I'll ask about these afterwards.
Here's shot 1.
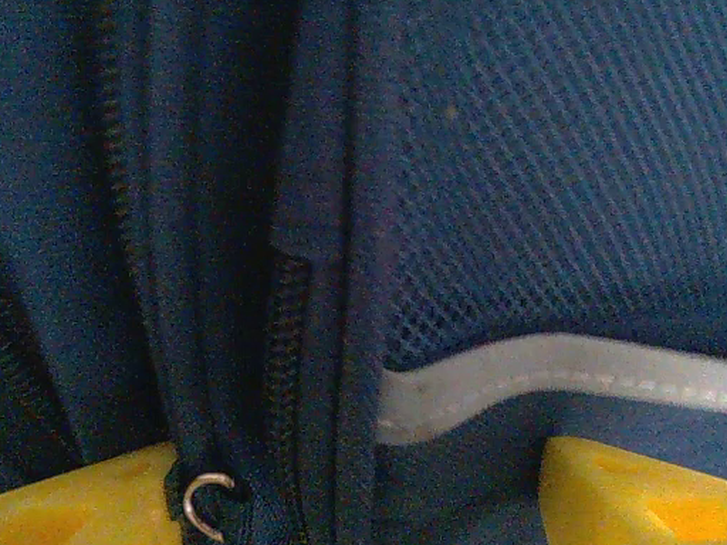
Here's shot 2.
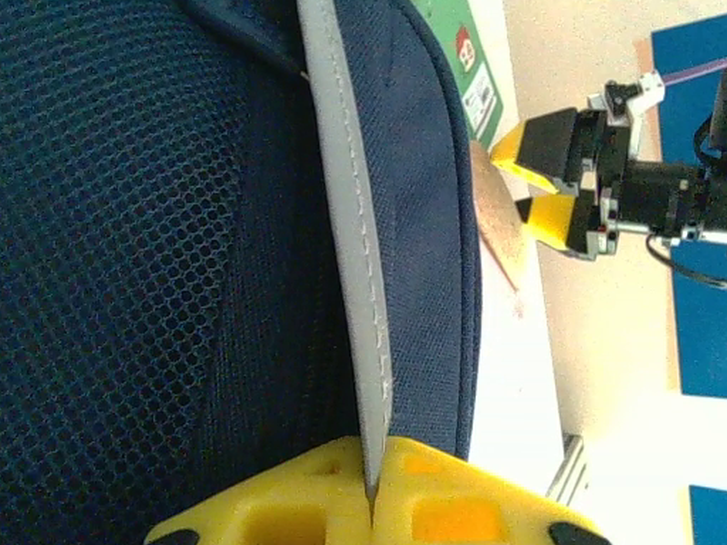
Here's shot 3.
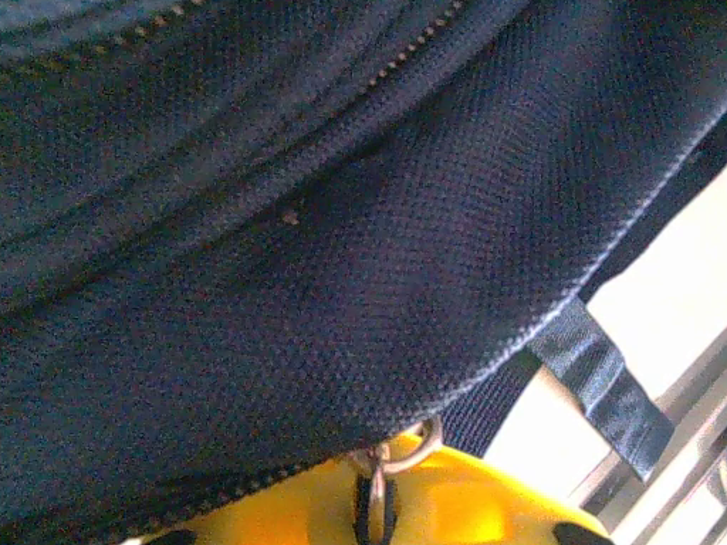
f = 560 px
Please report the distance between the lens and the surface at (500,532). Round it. 3in
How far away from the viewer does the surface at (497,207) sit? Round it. 3in
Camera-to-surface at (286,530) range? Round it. 3in
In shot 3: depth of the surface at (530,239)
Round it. 3in
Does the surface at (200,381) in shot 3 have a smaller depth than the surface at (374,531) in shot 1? yes
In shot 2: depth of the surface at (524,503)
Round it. 3in
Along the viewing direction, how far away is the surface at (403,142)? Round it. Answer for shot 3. 3in
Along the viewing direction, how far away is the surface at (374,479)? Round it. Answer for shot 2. 3in
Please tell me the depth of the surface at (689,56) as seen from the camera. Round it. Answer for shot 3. 3in
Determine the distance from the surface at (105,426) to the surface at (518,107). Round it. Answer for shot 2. 26in
